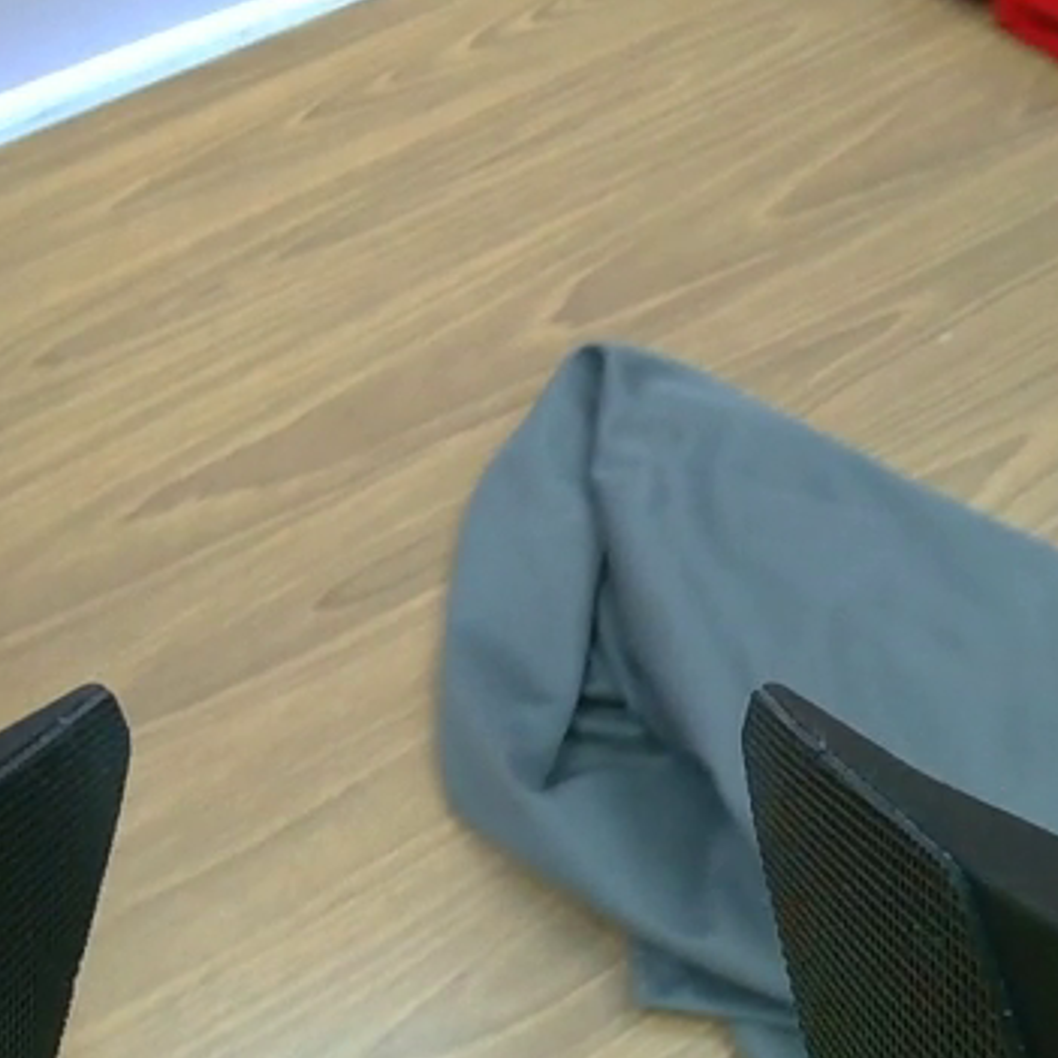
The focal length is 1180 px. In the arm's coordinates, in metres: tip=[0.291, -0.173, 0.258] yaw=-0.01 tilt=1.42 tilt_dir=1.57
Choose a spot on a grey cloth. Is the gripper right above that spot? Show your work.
Grey cloth: pixel (673, 550)
Spot straight below the gripper: (513, 1044)
Gap right in the picture ≈ 0.058 m
Gap up in the picture ≈ 0.144 m
Picture right, in the arm's axes = (cos(yaw), sin(yaw)) = (cos(-0.01), sin(-0.01)) = (1.000, -0.010)
Picture up, in the arm's axes = (-sin(yaw), cos(yaw)) = (0.010, 1.000)
Move = gap right × picture right + gap up × picture up = 0.058 × (1.000, -0.010) + 0.144 × (0.010, 1.000) = (0.059, 0.143) m
New position = tip + move = (0.291, -0.173) + (0.059, 0.143) = (0.350, -0.030) m
Distance to move = √(0.059² + 0.143²) = 0.155 m
Lined up (within 0.02 m)? 0.155 ≥ 0.02, so no
